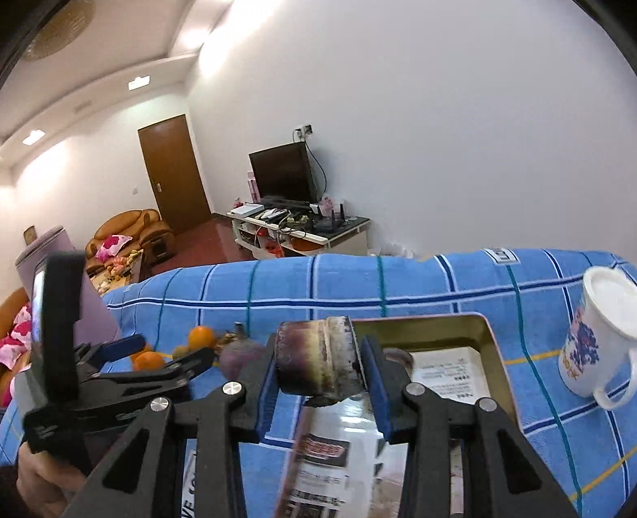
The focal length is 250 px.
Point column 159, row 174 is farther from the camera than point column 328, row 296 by 315.3 cm.
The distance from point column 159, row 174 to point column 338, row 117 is 350.2 cm.
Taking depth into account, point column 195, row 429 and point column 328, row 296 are 21.9 cm apart.
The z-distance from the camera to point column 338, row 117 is 139.0 cm.
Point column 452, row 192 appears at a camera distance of 107.2 cm.
